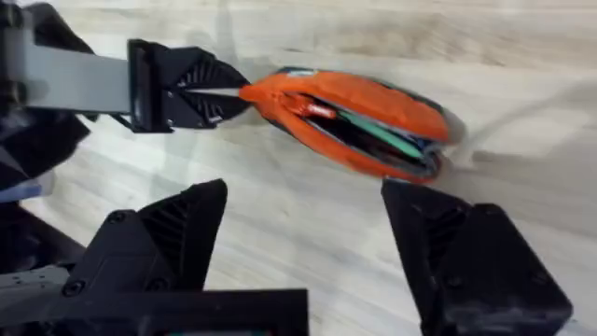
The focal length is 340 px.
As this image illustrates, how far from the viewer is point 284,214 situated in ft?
1.52

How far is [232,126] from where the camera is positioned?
1.628 feet

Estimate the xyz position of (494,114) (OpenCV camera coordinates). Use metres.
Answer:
(0.183, -0.047, 0.324)

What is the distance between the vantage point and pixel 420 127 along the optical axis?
0.949 feet

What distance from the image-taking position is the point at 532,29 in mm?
304

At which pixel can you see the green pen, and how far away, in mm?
[382, 138], 335 mm

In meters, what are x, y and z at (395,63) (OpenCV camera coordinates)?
(0.100, -0.108, 0.369)

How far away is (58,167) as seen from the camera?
78.2cm

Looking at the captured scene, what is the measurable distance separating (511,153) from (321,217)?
221 millimetres

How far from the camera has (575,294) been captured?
0.30 m

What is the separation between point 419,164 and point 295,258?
0.22 meters

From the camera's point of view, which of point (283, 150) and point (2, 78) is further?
point (283, 150)

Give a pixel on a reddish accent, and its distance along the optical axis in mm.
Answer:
(306, 110), 329 mm

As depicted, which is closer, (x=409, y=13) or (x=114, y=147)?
(x=409, y=13)

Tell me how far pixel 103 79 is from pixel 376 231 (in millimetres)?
339

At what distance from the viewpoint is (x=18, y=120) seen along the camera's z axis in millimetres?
331

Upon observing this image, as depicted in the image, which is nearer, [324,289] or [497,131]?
[497,131]

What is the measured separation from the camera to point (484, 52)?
12.78 inches

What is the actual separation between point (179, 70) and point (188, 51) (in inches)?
0.89
